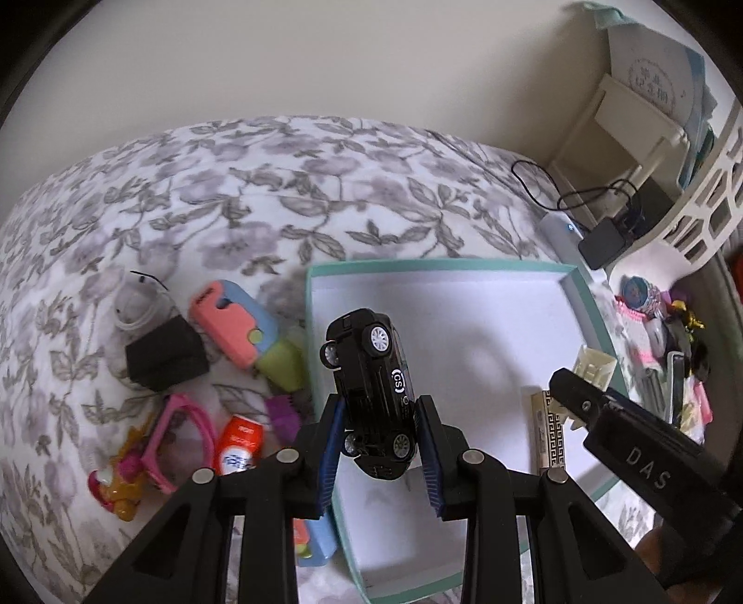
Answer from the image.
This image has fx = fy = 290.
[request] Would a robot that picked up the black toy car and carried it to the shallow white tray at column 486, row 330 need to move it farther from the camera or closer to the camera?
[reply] Farther.
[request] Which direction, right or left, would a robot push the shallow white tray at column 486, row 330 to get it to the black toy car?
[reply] Left.
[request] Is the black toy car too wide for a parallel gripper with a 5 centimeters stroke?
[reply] No.
